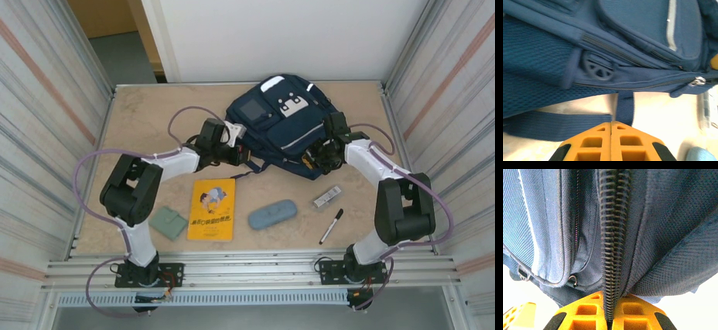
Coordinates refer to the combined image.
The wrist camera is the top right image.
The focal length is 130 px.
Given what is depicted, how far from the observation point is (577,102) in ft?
0.512

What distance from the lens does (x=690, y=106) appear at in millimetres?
271

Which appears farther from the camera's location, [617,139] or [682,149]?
[682,149]

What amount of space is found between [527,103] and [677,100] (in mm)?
249

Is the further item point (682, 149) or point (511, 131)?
point (682, 149)

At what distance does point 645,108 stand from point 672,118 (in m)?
0.065

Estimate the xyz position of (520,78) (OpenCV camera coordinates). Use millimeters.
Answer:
(-68, -2, 100)

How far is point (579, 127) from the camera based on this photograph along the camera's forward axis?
0.457ft

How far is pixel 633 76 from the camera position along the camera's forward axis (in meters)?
0.140

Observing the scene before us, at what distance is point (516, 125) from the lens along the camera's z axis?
0.117 m

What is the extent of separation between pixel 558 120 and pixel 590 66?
0.064 meters

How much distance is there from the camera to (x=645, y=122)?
0.200m

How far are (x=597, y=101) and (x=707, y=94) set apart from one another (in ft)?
0.857

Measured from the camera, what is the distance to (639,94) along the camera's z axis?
20.9 cm

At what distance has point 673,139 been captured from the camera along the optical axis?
220mm

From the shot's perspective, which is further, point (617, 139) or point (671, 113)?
point (671, 113)

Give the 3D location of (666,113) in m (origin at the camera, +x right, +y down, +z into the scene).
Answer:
(0.099, 0.058, 0.228)

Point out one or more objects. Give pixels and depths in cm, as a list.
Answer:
- blue strap [624,104]: 16.8 cm
